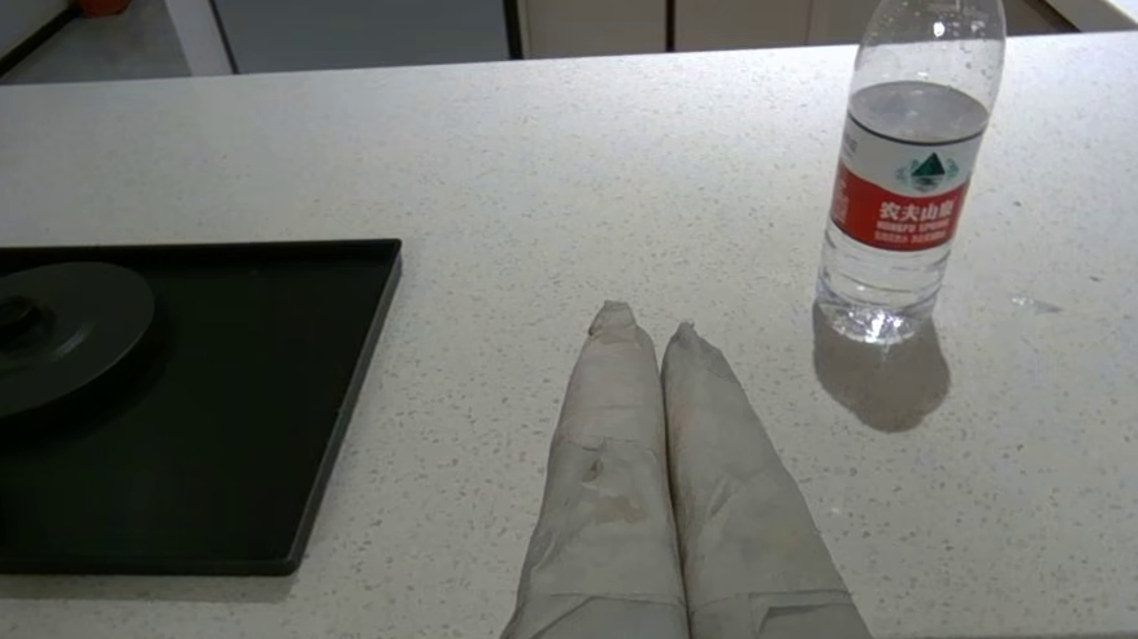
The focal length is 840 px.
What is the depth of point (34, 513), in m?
0.38
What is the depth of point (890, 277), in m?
0.40
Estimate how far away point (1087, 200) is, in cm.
51.0
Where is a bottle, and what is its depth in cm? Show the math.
Location: (930, 48)
Edges: (844, 125), (975, 155)
Size in the image = √((975 - 844)² + (155 - 125)²) = 134 px
True size ≈ 5.7 cm
Depth = focal length × true size / size in the image = 840 × 5.7 / 134 = 35.7 cm
